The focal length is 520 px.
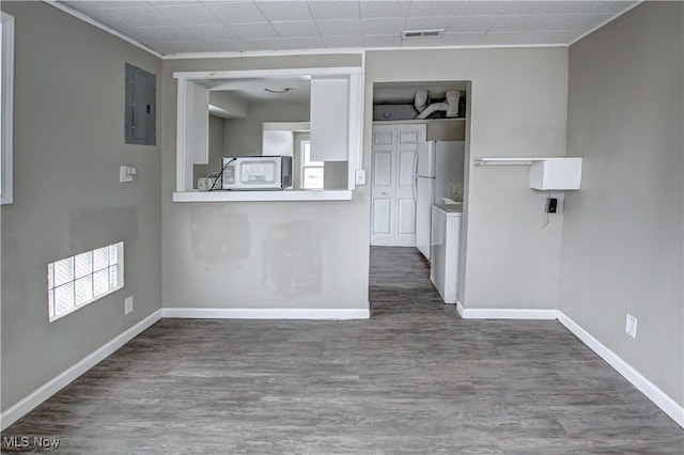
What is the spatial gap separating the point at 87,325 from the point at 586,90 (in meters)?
3.75

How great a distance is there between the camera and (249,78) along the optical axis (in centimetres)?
432

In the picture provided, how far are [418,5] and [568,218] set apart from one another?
208 cm

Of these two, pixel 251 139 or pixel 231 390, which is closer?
pixel 231 390

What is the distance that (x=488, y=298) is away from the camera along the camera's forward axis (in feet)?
14.3

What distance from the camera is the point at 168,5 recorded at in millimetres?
3051

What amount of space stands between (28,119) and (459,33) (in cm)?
278

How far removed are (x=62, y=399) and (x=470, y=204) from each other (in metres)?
3.17

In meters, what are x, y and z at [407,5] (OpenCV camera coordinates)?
(0.39, -1.31, 3.08)

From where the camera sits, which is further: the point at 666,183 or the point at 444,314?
the point at 444,314

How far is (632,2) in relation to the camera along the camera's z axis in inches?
120

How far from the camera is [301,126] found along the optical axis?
26.0 feet

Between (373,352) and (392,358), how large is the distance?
0.53ft

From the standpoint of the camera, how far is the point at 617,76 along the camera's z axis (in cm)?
331

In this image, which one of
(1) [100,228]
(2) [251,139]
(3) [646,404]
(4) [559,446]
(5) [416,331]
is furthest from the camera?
(2) [251,139]

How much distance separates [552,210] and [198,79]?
10.1 feet

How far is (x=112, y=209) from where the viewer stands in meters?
3.53

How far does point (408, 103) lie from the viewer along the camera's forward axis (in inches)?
313

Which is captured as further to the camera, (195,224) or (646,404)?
(195,224)

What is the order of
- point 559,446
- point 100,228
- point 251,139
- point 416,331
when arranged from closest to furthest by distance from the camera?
point 559,446, point 100,228, point 416,331, point 251,139

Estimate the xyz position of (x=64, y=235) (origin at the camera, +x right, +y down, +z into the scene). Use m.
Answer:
(-1.59, 0.05, 2.98)

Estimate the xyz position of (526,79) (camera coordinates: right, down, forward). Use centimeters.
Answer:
(146, -117, 413)

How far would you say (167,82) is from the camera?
14.1ft
